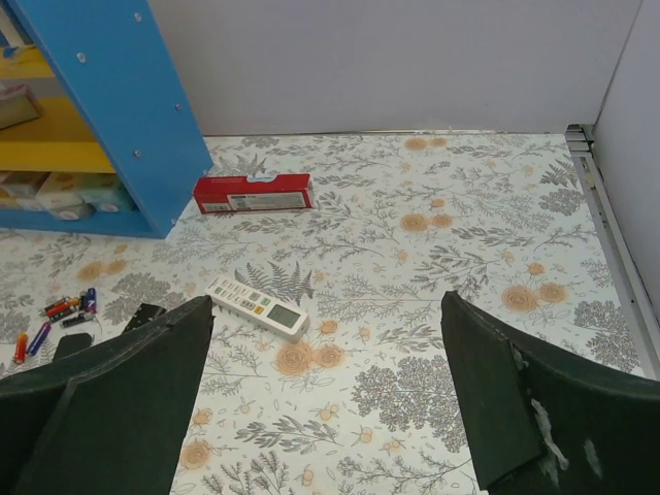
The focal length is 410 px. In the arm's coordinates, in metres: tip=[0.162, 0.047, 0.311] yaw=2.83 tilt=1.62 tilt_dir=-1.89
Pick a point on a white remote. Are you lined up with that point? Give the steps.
White remote: pixel (278, 317)
Going straight down, the gripper lands at: (373, 493)
Error right in the image ≈ -0.102 m
Error up in the image ≈ 0.188 m
Image right, in the arm's axes = (cos(yaw), sin(yaw)) = (cos(2.83), sin(2.83)) = (-0.952, 0.307)
Image up, in the arm's axes = (-sin(yaw), cos(yaw)) = (-0.307, -0.952)
Move = error right * image right + error up * image up = -0.102 * (-0.952, 0.307) + 0.188 * (-0.307, -0.952) = (0.039, -0.210) m
Goal = tip + move = (0.162, 0.047) + (0.039, -0.210) = (0.201, -0.163) m
Distance to move = sqrt(0.039^2 + (-0.210)^2) = 0.214 m
Lined up (within 0.02 m)? 0.214 >= 0.02, so no
